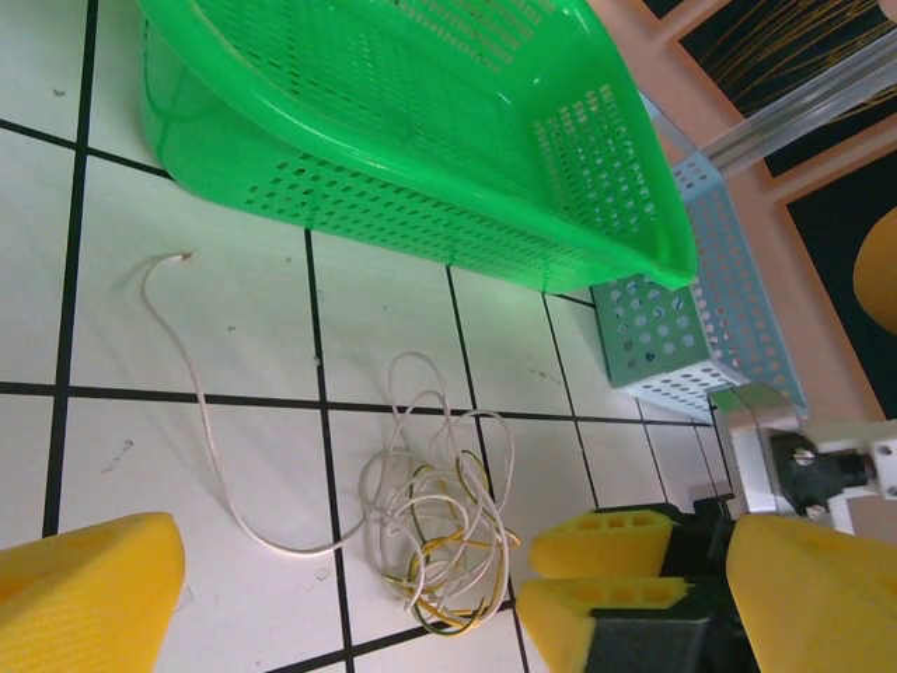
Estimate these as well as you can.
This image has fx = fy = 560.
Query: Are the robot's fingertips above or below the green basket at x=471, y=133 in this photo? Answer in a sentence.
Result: In the photo, the robot's fingertips are below the green basket at x=471, y=133.
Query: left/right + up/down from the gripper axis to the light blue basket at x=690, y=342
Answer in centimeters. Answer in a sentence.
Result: To line the gripper up with the light blue basket at x=690, y=342 in its own frame, it should move 16.9 centimeters right and 10.3 centimeters down.
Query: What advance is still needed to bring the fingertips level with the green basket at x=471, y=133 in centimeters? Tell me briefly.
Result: Around 38.0 centimeters forward.
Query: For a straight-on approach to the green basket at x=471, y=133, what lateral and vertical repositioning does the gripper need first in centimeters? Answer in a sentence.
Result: Move 1.6 centimeters right and 2.5 centimeters up to align with the green basket at x=471, y=133.
